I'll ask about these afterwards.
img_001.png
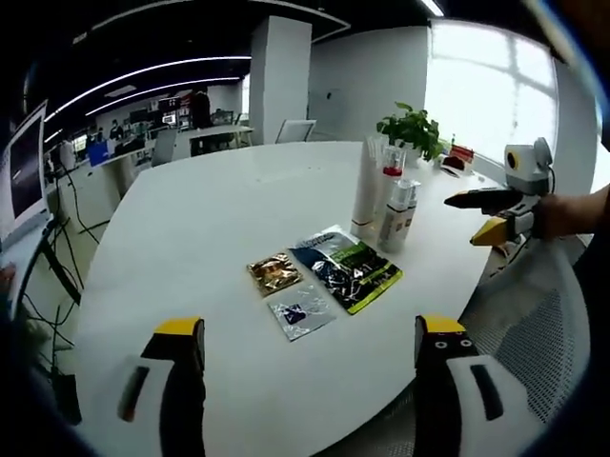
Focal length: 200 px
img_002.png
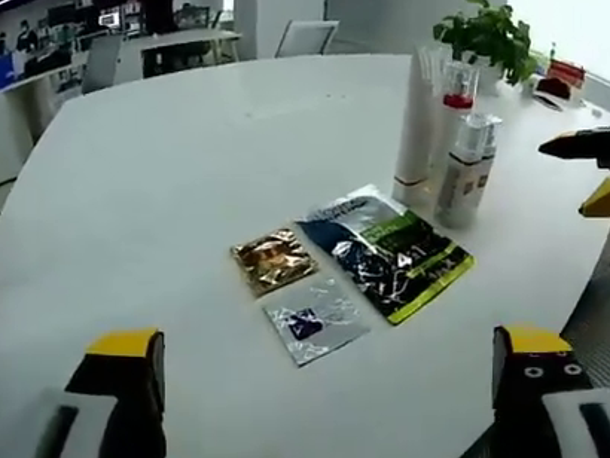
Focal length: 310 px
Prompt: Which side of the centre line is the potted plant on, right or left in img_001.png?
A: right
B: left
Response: A

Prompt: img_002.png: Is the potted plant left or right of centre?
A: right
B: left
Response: A

